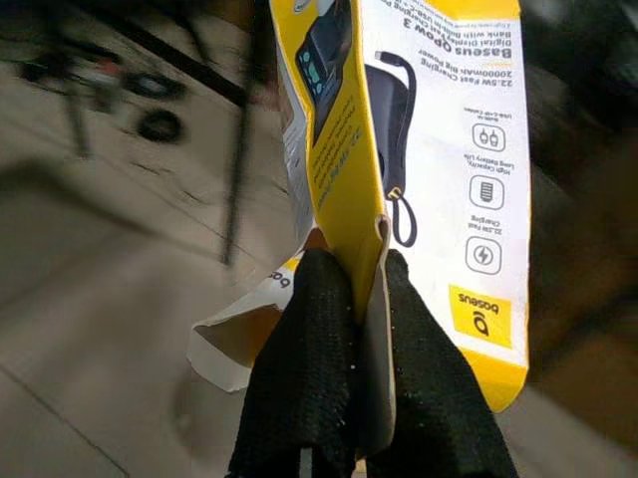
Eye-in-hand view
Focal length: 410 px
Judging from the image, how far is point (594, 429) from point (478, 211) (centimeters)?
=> 112.0 centimeters
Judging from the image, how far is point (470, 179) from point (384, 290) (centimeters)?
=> 8.8 centimeters
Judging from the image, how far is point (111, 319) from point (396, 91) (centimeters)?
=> 88.2 centimeters
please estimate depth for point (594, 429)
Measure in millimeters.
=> 956 millimeters
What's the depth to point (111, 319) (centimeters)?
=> 84.8 centimeters
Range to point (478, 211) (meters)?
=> 0.138 meters
